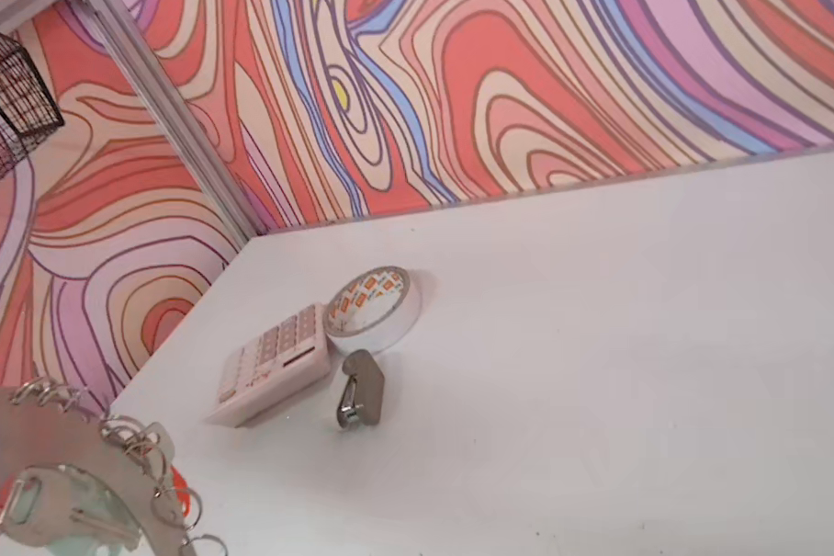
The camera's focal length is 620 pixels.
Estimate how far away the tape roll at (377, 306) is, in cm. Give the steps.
Actual size ≈ 8.8 cm
Edge pixels: (332, 343), (411, 281)
Apparent size = √((411 − 332)² + (343 − 281)²) = 100 px
Distance from the camera = focal length × actual size / apparent size = 620 × 8.8 / 100 = 54.6 cm
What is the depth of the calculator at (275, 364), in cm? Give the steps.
Actual size ≈ 11.6 cm
Edge pixels: (217, 400), (325, 335)
Apparent size = √((325 − 217)² + (400 − 335)²) = 126 px
Distance from the camera = focal length × actual size / apparent size = 620 × 11.6 / 126 = 57.1 cm
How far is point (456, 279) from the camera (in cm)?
55.9
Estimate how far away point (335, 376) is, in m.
0.548
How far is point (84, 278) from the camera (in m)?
0.779
